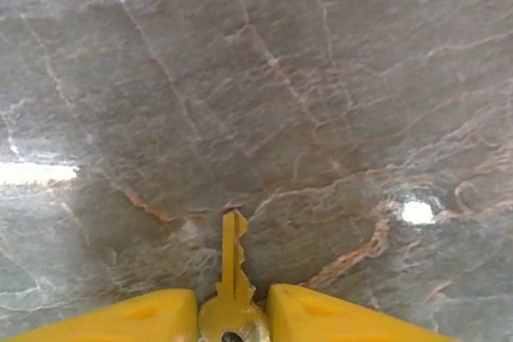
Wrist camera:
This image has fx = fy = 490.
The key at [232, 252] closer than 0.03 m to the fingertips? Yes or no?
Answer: Yes
